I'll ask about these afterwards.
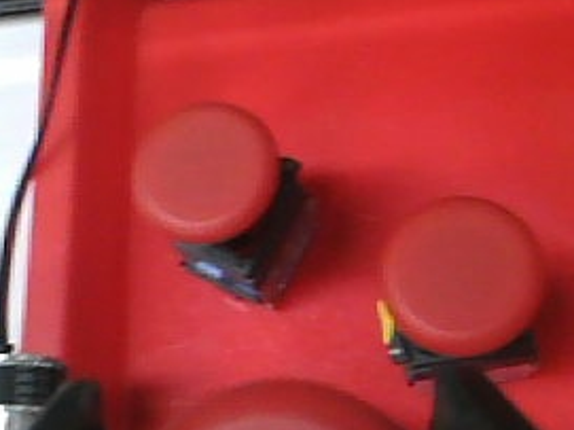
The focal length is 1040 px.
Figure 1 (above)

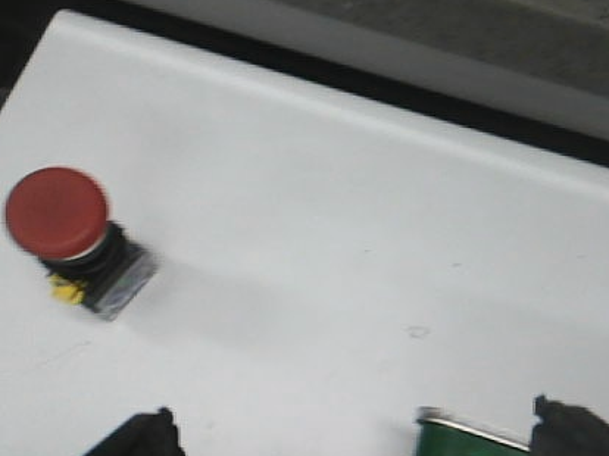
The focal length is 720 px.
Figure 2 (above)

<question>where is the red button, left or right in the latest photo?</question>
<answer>left</answer>
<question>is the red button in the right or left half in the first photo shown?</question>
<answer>right</answer>
